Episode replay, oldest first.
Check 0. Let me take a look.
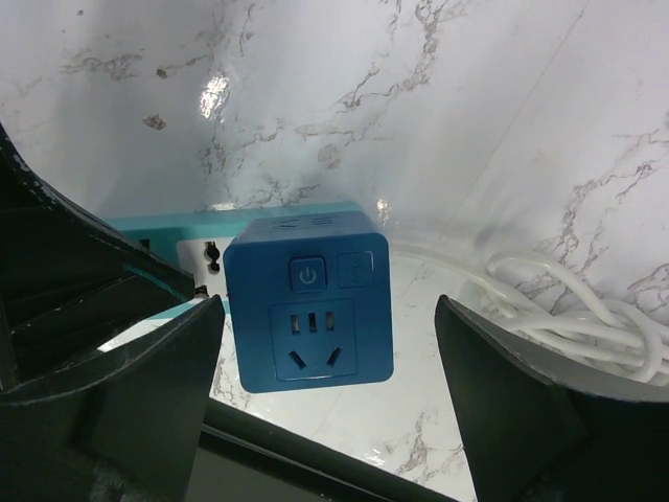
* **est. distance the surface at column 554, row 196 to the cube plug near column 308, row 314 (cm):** 17.1
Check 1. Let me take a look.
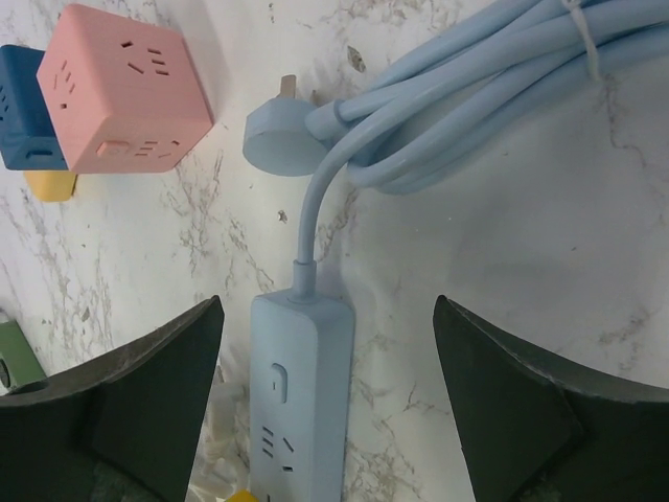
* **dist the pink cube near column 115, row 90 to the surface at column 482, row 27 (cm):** 16.0
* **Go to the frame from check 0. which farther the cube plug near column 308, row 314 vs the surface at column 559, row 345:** surface at column 559, row 345
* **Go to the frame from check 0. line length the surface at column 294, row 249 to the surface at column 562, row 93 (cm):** 17.9
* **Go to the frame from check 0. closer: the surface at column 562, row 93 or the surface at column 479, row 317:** surface at column 479, row 317
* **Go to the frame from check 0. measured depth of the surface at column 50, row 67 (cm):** 20.2
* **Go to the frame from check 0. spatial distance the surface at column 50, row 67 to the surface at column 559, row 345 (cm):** 31.6
